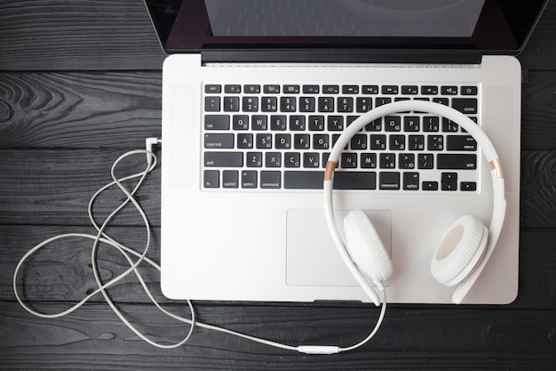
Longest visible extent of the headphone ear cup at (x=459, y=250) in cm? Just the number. 6.9
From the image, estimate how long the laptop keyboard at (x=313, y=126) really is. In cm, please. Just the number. 27.5
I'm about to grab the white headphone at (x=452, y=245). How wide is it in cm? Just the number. 18.0
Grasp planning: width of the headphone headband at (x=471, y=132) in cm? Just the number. 17.5
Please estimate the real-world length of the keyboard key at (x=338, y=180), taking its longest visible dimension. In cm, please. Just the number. 9.1
